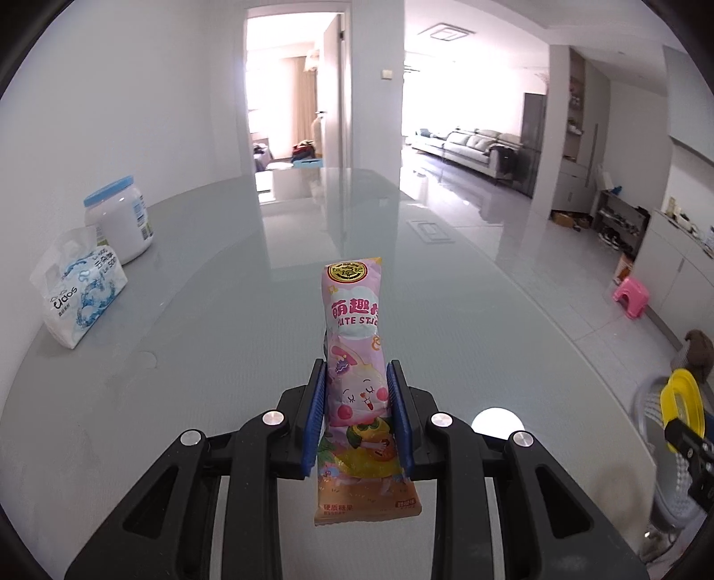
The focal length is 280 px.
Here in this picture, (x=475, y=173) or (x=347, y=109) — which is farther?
(x=475, y=173)

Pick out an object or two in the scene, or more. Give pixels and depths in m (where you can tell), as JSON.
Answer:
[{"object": "glass table", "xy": [214, 339]}, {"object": "pink candy wrapper", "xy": [355, 321], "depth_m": 0.116}, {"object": "blue lid", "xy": [109, 191]}, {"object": "tissue pack", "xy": [85, 290]}]

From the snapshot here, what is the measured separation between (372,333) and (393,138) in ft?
7.36

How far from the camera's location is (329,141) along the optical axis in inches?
94.46

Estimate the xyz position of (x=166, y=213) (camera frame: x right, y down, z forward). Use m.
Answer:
(-0.556, -0.249, 0.627)

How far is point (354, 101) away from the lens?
1.67 m

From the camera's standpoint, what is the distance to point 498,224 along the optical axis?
97.39 inches

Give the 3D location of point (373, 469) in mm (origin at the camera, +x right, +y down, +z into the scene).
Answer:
(6, 63, 87)

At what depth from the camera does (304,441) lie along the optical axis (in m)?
0.07

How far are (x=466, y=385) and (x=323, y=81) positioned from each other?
301.2cm

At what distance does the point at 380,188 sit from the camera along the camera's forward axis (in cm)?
68.2

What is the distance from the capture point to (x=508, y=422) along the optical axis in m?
0.18

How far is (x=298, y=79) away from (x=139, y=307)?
19.346 feet

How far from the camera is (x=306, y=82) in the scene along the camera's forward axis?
4171mm

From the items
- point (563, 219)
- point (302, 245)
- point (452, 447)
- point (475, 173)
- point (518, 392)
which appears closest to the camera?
point (452, 447)

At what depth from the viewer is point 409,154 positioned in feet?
17.62

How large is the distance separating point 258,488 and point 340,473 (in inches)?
1.83
